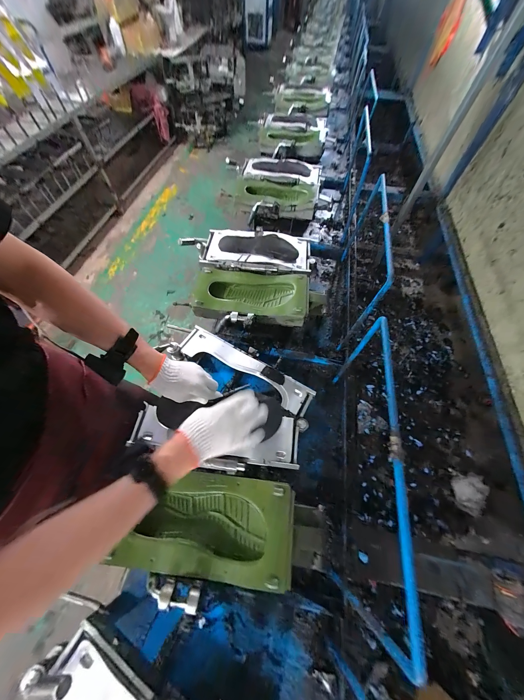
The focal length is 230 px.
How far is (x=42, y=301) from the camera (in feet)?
1.224

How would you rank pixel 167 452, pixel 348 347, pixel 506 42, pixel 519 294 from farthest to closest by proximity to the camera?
pixel 506 42 > pixel 519 294 > pixel 348 347 > pixel 167 452

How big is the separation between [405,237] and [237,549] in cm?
277.2

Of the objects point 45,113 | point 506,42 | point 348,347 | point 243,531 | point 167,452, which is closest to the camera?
point 167,452

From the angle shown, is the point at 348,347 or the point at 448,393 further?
the point at 448,393

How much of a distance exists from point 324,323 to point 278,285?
254 mm

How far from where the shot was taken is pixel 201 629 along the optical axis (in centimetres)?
50.8

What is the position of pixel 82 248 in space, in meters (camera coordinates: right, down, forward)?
(-1.615, -0.916, 2.114)

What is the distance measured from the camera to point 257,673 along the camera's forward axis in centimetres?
48.5

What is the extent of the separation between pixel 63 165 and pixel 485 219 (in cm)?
300.4

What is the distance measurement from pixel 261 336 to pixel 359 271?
5.051 ft

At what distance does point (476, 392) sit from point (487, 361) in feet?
2.589

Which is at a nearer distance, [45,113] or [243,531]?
[243,531]

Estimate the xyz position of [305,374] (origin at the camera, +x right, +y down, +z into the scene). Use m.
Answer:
(0.151, 0.085, 0.812)

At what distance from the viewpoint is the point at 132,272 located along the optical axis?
2.121 m

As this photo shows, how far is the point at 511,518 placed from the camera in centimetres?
114.5

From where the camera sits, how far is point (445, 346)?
1.739 metres

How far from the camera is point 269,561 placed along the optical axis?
429mm

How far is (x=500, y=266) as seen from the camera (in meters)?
1.039

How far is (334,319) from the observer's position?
935mm

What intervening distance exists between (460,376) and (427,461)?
68.6cm

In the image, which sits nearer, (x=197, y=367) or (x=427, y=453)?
(x=197, y=367)

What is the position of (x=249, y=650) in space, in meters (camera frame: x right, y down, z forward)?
(-0.026, 0.635, 0.497)
